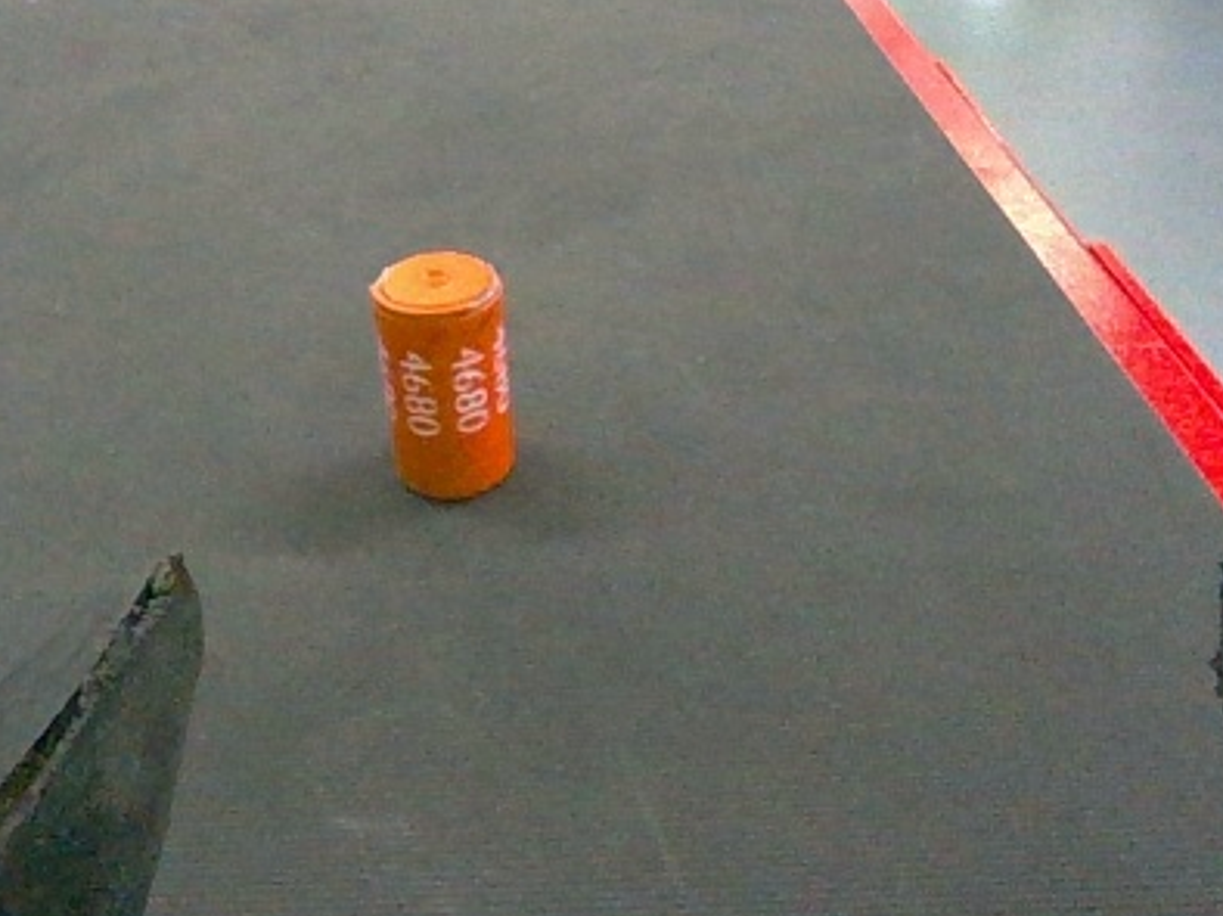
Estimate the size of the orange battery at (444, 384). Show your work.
Real span ≈ 8.8 cm
Endpoints: (434, 254), (454, 501)
Span in the image = √((454 - 434)² + (501 - 254)²) = 248 px
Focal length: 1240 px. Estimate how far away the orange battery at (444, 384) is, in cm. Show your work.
Distance from the camera = focal length · real span / span in the image = 1240 · 8.8 / 248 = 44.0 cm
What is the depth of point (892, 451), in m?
0.46
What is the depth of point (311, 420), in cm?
49.1
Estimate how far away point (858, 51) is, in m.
0.85
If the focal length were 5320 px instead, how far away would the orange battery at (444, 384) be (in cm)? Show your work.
Distance from the camera = focal length · real span / span in the image = 5320 · 8.8 / 248 = 188.8 cm
